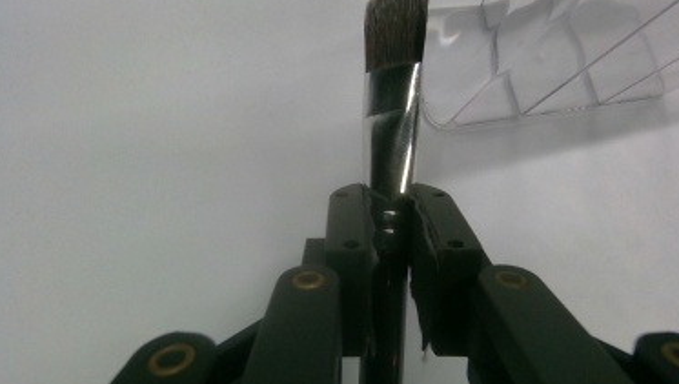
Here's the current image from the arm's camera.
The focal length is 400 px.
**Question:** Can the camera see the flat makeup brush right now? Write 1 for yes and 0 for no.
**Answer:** 1

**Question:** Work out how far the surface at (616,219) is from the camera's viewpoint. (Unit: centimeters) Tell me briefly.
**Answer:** Roughly 16.8 centimeters.

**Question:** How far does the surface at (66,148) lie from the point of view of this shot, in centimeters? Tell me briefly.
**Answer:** About 14.7 centimeters.

